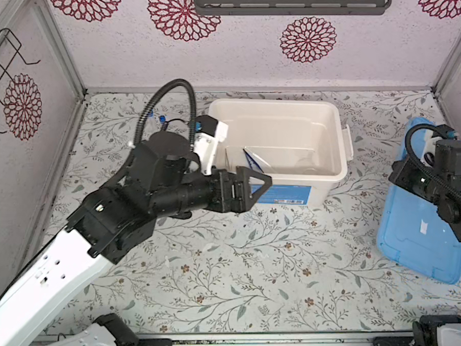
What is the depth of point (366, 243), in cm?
91.6
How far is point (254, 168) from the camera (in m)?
1.04
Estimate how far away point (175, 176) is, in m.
0.50
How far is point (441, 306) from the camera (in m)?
0.82
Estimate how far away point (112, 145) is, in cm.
110.3
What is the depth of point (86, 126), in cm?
115.7
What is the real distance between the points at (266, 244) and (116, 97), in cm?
67.8
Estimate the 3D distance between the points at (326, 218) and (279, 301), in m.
0.24
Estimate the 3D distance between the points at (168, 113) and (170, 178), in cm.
70.7
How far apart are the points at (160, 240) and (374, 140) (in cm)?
66.4
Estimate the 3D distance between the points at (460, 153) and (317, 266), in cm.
42.8
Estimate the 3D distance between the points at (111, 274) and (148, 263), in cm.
8.6
